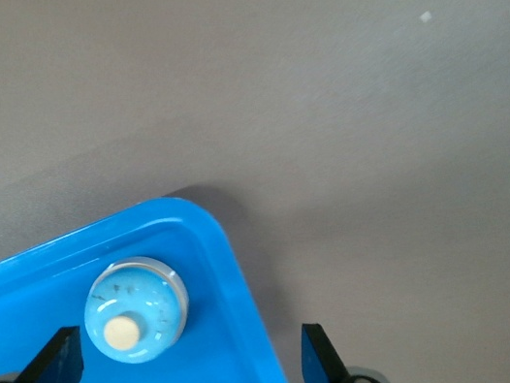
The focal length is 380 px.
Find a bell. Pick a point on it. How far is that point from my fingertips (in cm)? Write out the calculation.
Where the fingertips would meet: at (190, 332), depth ≈ 16.4 cm
Bell: at (137, 307), depth ≈ 21.4 cm
Forward = object depth - fingertip depth = 21.4 - 16.4 = 5.0 cm
Right of the fingertips ≈ -3.4 cm
Down from the fingertips ≈ 0.4 cm
Straight-line distance = sqrt(forward^2 + right^2 + down^2) = sqrt(5.0^2 + (-3.4)^2 + 0.4^2) = 6.1 cm
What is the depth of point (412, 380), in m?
0.251
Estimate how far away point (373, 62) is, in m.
0.228
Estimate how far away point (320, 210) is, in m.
0.240
